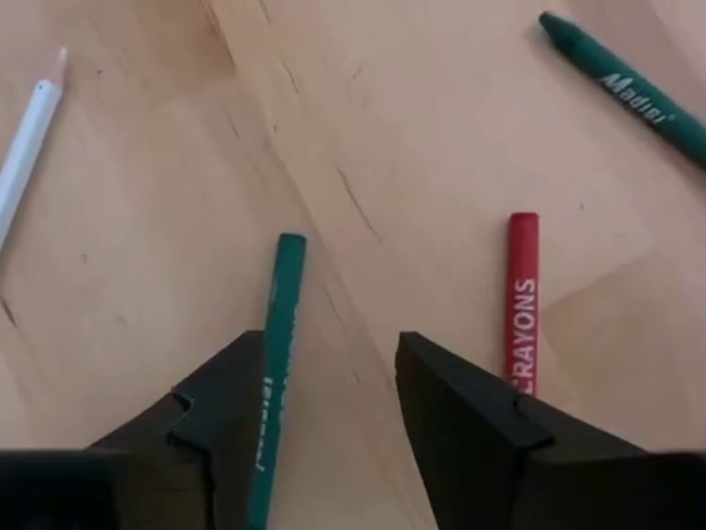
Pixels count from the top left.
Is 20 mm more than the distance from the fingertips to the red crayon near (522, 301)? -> nope
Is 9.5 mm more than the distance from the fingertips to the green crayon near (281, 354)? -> nope
